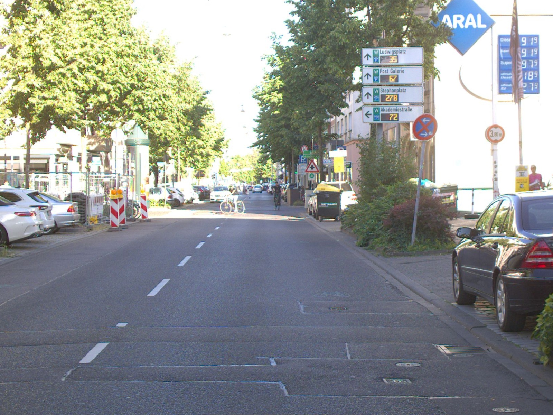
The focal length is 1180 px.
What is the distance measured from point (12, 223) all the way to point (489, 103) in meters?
23.9

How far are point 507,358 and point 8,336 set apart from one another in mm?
5102

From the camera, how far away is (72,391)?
8845mm

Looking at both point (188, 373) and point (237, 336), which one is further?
point (237, 336)

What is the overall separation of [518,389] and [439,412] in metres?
1.16

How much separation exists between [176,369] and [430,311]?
528cm

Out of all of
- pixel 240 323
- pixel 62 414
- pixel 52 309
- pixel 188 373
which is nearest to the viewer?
pixel 62 414

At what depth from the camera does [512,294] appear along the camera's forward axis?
40.0ft

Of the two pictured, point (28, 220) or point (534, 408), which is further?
point (28, 220)

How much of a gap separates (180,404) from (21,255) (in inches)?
717

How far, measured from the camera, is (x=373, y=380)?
30.9 feet

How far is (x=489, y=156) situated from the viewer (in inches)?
1845

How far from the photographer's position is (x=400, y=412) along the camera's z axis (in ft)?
26.7

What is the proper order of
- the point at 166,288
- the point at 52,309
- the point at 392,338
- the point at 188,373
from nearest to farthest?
1. the point at 188,373
2. the point at 392,338
3. the point at 52,309
4. the point at 166,288

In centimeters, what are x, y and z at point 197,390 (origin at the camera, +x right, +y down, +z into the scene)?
(-58, 135, 882)

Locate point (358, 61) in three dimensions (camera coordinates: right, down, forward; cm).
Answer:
(247, -439, 3570)

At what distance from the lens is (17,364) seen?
401 inches

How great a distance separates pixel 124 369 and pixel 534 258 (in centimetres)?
410

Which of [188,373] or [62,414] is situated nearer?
[62,414]

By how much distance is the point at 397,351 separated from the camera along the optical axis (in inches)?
437

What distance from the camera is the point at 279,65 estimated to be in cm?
6231

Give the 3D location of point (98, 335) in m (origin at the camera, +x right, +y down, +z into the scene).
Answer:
(-1.80, 1.29, 12.02)

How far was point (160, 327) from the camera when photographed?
1267cm
